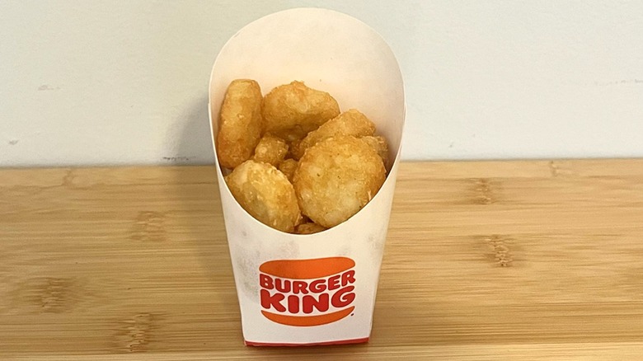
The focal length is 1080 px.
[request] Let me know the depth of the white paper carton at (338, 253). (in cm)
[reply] 38.5 cm
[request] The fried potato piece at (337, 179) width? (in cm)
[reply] 3.5 cm
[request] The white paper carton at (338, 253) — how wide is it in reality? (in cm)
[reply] 6.6 cm
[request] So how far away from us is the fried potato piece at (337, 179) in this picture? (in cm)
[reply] 39.4 cm
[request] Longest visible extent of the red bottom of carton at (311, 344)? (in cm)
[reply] 4.7 cm
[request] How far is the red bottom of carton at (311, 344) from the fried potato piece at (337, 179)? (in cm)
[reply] 7.0 cm
